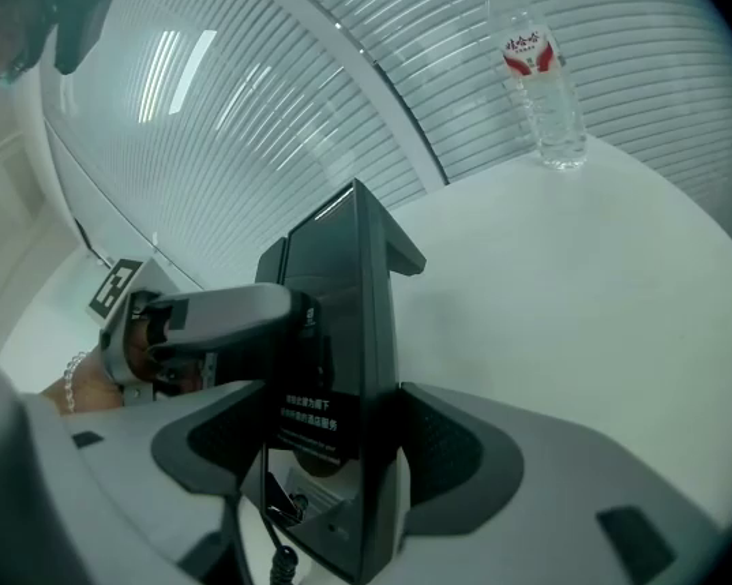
> Depth order question: does the point at (386, 182) come after the point at (496, 232) going away from the camera?
yes
> Which of the point at (349, 173) and the point at (326, 212) is at the greater distance from the camera?
point at (349, 173)
> What's the spatial distance between the point at (389, 227) and the point at (496, 232)? Report lengths in mm. Just the number.
180
